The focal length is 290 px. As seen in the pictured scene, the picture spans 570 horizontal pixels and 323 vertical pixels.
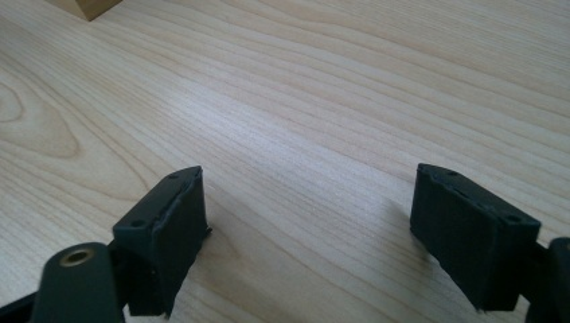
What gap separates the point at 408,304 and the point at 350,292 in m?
0.018

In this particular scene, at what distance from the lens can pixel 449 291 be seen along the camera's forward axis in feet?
0.299

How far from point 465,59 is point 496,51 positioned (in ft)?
0.060

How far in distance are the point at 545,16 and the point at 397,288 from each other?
0.568 ft

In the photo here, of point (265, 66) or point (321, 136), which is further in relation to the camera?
point (265, 66)

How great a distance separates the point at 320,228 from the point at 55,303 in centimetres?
7.4

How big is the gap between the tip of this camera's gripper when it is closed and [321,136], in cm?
2.0

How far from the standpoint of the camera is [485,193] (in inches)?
2.64

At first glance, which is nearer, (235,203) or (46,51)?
(235,203)

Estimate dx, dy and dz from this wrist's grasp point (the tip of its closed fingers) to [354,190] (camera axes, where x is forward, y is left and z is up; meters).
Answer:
(-0.004, -0.017, -0.004)

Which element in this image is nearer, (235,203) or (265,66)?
(235,203)

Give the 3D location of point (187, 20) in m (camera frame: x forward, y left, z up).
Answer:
(0.160, 0.053, 0.077)

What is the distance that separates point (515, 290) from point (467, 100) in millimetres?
95

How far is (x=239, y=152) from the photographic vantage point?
11.7cm

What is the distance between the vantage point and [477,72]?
13.9 cm

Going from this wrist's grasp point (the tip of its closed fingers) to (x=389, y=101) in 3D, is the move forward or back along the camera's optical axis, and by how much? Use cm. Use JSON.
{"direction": "forward", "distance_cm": 1.8}

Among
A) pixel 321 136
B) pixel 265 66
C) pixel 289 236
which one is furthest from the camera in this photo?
pixel 265 66

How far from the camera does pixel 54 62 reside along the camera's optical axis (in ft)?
0.473

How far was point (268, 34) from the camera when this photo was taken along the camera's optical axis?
6.06 inches

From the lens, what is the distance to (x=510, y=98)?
13.1cm

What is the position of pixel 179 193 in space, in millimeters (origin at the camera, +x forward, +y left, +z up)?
(71, 26, -8)

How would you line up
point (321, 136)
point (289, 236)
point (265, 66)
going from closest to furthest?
point (289, 236) < point (321, 136) < point (265, 66)

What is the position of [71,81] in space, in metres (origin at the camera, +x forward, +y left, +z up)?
(0.138, 0.101, 0.038)

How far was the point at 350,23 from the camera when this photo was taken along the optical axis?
0.519ft

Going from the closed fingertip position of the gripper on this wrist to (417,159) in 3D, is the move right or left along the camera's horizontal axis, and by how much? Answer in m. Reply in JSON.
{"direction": "right", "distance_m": 0.044}

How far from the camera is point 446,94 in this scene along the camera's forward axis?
0.132 metres

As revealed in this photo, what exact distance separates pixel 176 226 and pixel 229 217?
0.124 ft
